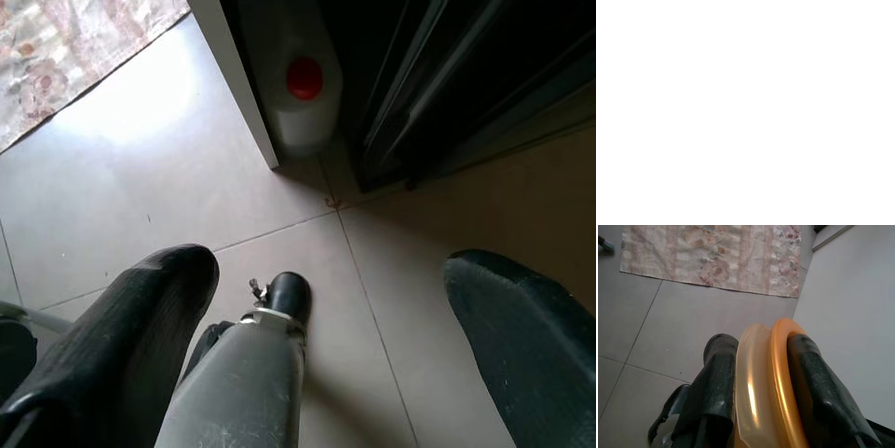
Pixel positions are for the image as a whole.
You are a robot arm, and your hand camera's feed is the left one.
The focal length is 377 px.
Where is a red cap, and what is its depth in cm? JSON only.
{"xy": [298, 84], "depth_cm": 43.5}
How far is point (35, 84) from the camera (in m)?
0.710
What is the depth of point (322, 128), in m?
0.528
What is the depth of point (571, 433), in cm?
6.1
